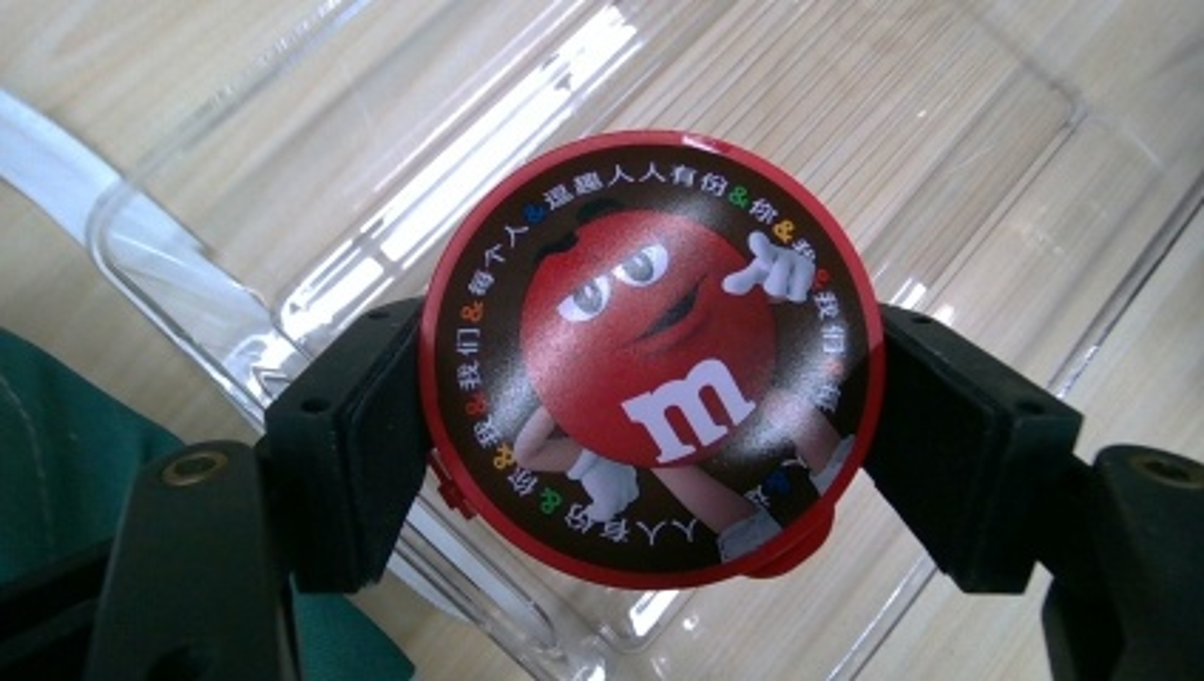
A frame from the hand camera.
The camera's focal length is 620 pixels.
teleop here, will the round red candy tin fit between the pads at 100 millimetres open? True or false?
True.
